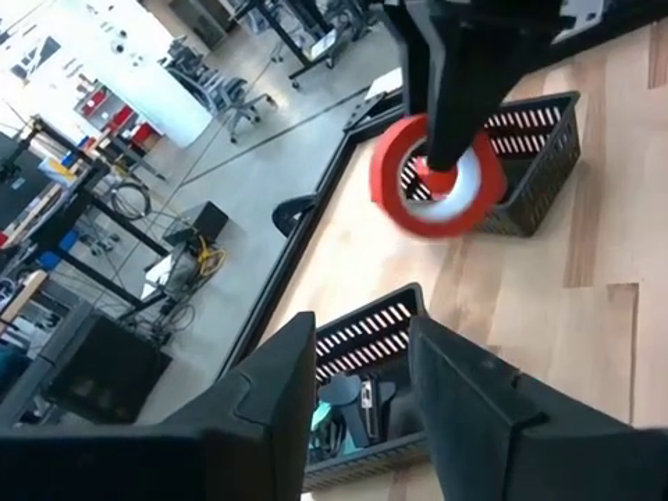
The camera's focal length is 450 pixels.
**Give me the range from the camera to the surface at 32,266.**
2.93 metres

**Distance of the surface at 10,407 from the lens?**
2.21 metres

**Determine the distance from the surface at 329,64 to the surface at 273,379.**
4.49 metres

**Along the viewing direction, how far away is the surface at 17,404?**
2.24 metres

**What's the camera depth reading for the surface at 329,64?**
4.21 metres

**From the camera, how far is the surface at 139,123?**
4.85 metres

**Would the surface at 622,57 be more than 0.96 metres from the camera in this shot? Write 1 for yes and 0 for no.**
0

